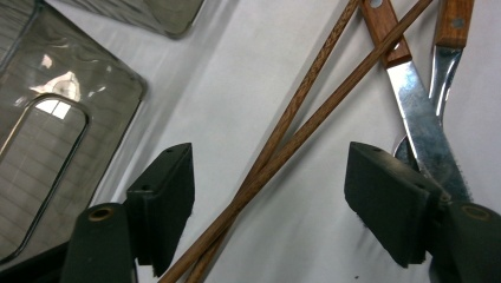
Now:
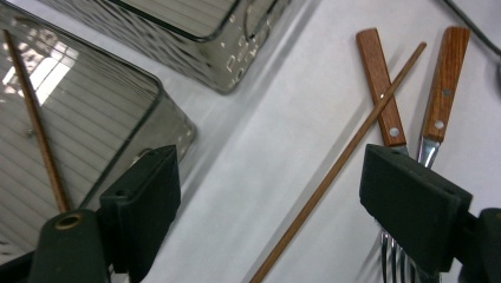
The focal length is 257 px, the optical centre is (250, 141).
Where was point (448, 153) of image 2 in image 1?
[476, 64]
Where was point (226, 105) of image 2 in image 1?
[180, 51]
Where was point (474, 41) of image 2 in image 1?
out of view
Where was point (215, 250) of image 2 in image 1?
hidden
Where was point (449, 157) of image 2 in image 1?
[479, 68]
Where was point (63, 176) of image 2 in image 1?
hidden
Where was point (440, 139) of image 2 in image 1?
[460, 44]
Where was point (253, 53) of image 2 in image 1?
out of view
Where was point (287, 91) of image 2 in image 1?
[251, 22]
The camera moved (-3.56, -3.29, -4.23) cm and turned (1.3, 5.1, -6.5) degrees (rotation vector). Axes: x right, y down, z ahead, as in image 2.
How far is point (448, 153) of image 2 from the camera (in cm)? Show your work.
In image 1: (476, 64)
Lens distortion: small
Without the rotation = (476, 64) rotated by (-1.3, -5.1, 6.5) degrees = (443, 98)
Disparity in y = 98 - 153 = -55 px
Pixels from centre = 98 - 141 = -43 px
Depth = (focal length * move down - pixels from centre * move ahead) / disparity = (257 * (-3.29) - (-43) * (-4.23)) / (-55) = (-845.53 - 181.89) / (-55) = -1027.42 / (-55) = 18.7 cm
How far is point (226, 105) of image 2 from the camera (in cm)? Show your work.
In image 1: (180, 51)
Lens distortion: small
Without the rotation = (180, 51) rotated by (-1.3, -5.1, 6.5) degrees = (166, 46)
Disparity in x = 166 - 226 = -60 px
Pixels from centre = 166 - 250 = -84 px
Depth = (focal length * move right - pixels from centre * move ahead) / disparity = (257 * (-3.56) - (-84) * (-4.23)) / (-60) = (-914.92 - 355.32) / (-60) = -1270.24 / (-60) = 21.2 cm
